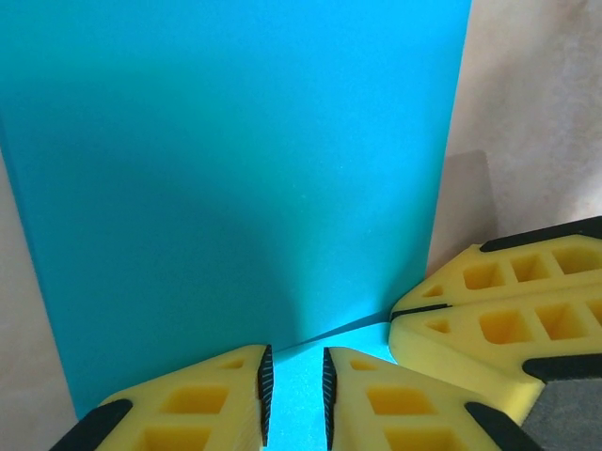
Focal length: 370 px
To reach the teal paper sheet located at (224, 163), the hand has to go left.
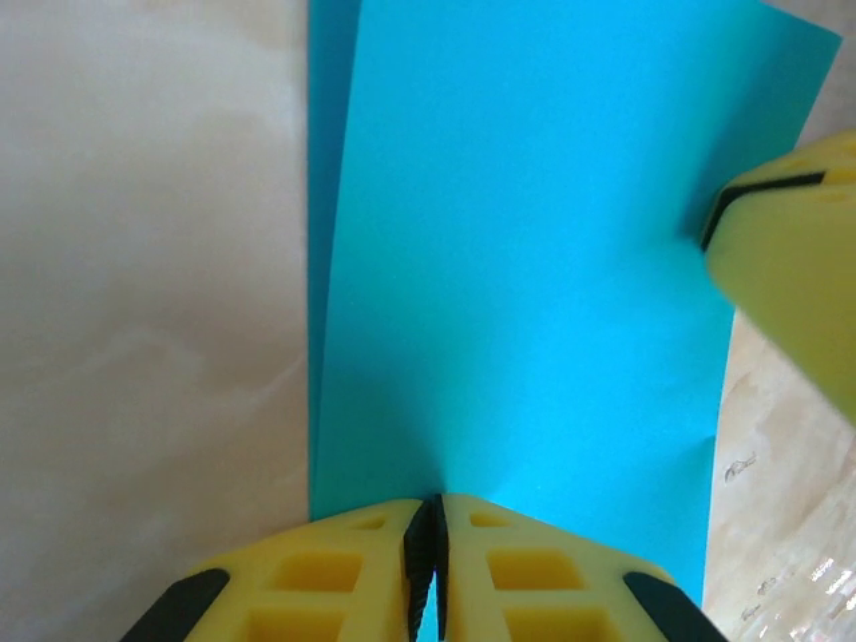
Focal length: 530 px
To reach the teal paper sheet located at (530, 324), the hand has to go right.
